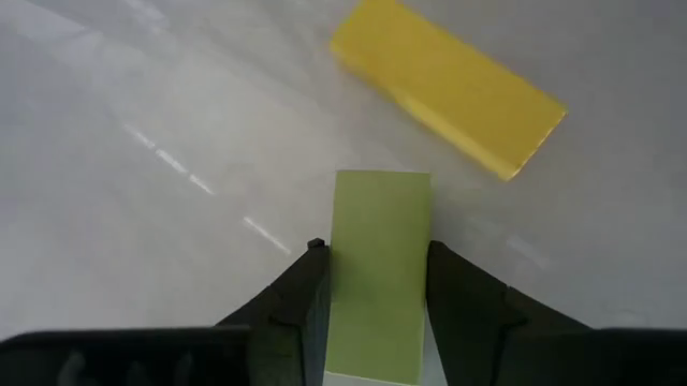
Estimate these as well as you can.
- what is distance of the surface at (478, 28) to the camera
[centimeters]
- roughly 13 cm
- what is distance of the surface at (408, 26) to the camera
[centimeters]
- roughly 12 cm
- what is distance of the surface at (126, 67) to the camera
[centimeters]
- roughly 16 cm
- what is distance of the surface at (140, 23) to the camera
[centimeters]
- roughly 16 cm
